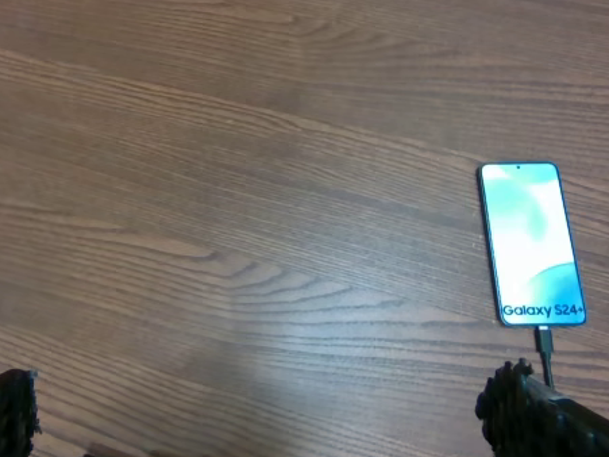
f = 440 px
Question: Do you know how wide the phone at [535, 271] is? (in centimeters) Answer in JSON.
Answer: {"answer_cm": 7.8}

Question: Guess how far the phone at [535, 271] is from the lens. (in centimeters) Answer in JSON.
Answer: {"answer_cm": 40.2}

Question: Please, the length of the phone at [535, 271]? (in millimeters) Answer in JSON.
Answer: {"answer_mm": 156}

